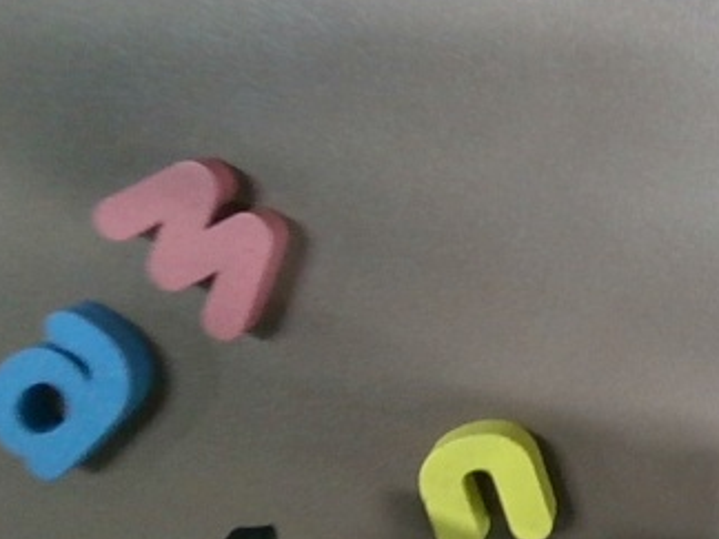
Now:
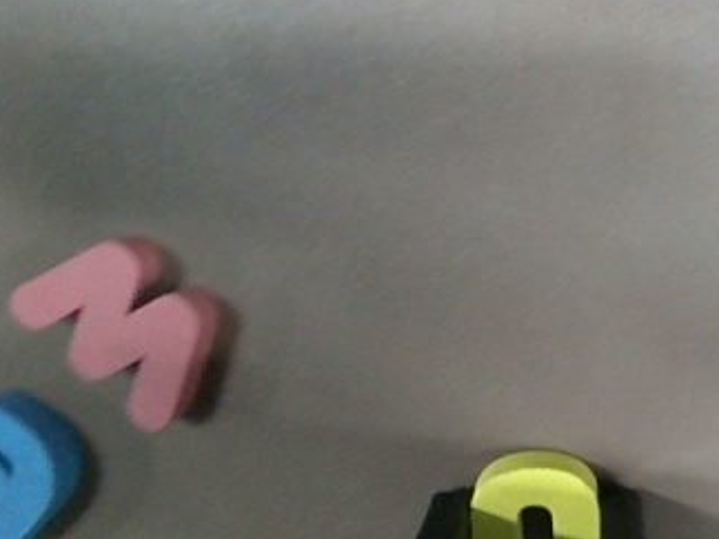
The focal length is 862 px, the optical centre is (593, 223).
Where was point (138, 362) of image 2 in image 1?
[213, 276]
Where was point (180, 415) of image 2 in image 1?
[250, 329]
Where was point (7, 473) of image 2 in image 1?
[85, 377]
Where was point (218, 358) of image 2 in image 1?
[286, 277]
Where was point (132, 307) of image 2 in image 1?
[209, 222]
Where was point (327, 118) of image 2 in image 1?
[400, 51]
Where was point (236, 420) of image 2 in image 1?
[300, 337]
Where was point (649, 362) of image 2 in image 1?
[696, 295]
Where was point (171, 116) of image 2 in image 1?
[253, 44]
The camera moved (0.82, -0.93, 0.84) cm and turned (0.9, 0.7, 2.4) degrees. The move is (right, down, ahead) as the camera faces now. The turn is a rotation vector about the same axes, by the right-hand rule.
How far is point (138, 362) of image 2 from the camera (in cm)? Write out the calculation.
Same point in image 1: (213, 276)
Lens distortion: small
Corrected for the turn = (213, 276) rotated by (-0.9, -0.7, -2.4) degrees = (203, 306)
Disparity in x = 203 − 138 = 65 px
Pixels from centre = 203 − 593 = -390 px
Depth = (focal length × move right − pixels from centre × move ahead) ÷ disparity = (862 × 0.82 − (-390) × 0.84) ÷ 65 = (706.84 − (-327.6)) ÷ 65 = 1034.44 ÷ 65 = 15.9 cm
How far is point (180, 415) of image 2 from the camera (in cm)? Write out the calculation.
Same point in image 1: (250, 329)
Lens distortion: small
Corrected for the turn = (250, 329) rotated by (-0.9, -0.7, -2.4) degrees = (242, 358)
Disparity in x = 242 − 180 = 62 px
Pixels from centre = 242 − 593 = -351 px
Depth = (focal length × move right − pixels from centre × move ahead) ÷ disparity = (862 × 0.82 − (-351) × 0.84) ÷ 62 = (706.84 − (-294.84)) ÷ 62 = 1001.68 ÷ 62 = 16.2 cm
